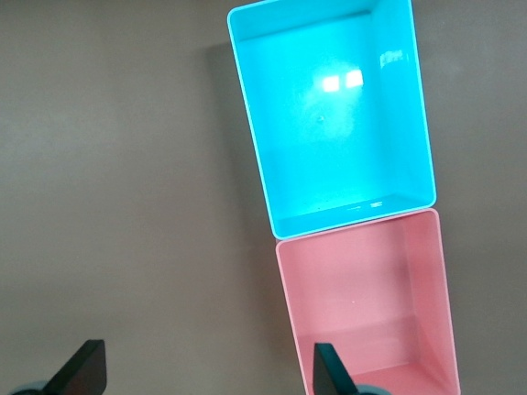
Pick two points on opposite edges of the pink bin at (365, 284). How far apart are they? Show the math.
Real span ≈ 25.9 cm
Edges: (294, 335), (448, 303)
Span in the image = √((448 − 294)² + (335 − 303)²) = 157 px
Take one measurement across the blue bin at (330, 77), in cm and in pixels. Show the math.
Real span ≈ 25.4 cm
Edges: (250, 125), (420, 88)
Span in the image = √((420 − 250)² + (125 − 88)²) = 174 px
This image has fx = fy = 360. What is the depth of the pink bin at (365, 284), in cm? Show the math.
Distance from the camera = focal length × real span ÷ span in the image = 360 × 25.9 ÷ 157 = 59.4 cm
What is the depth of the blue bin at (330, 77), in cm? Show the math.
Distance from the camera = focal length × real span ÷ span in the image = 360 × 25.4 ÷ 174 = 52.6 cm
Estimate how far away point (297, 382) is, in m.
0.666
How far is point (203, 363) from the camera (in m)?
0.659
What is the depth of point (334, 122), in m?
0.588
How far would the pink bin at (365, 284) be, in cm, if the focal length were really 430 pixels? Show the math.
Distance from the camera = focal length × real span ÷ span in the image = 430 × 25.9 ÷ 157 = 70.9 cm
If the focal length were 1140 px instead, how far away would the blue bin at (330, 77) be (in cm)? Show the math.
Distance from the camera = focal length × real span ÷ span in the image = 1140 × 25.4 ÷ 174 = 166.4 cm
